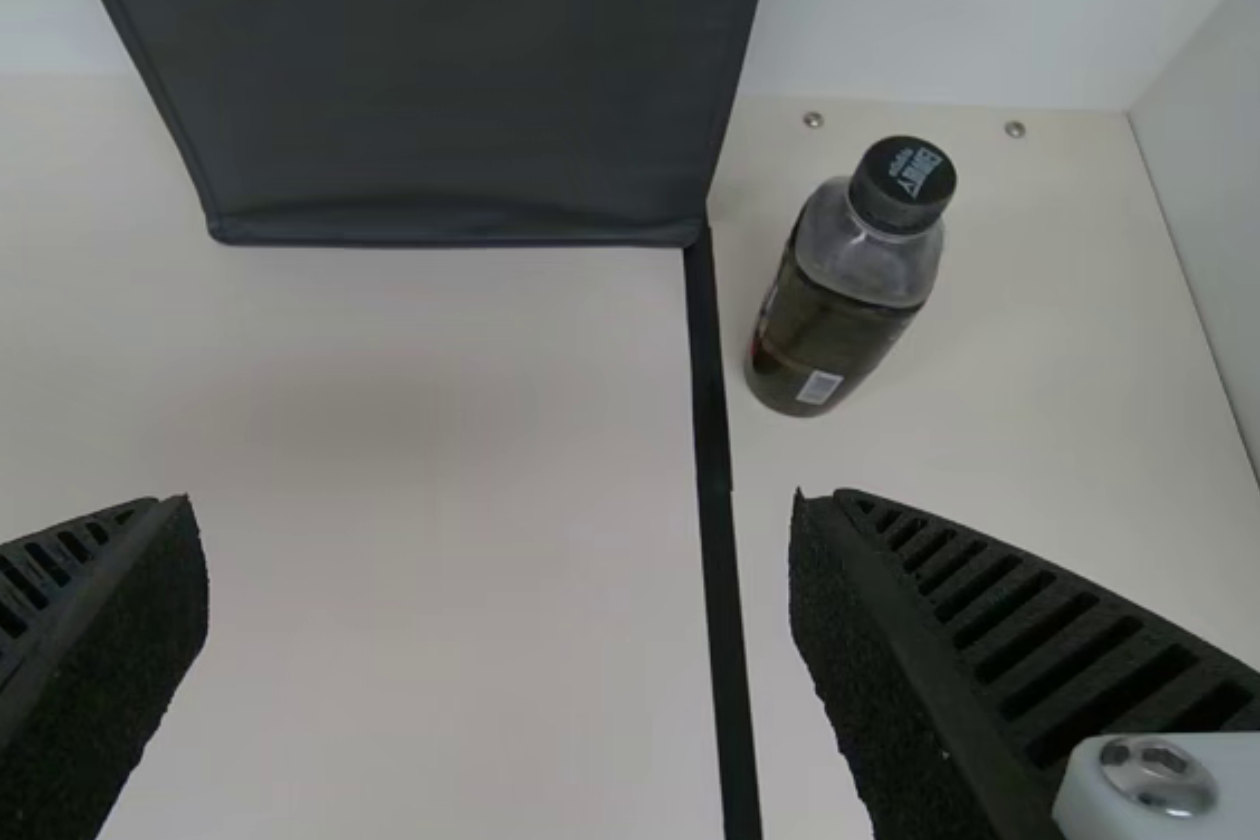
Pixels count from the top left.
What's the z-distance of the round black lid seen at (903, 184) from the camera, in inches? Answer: ~13.9 in.
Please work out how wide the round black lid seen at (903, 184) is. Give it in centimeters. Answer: ~3.9 cm.
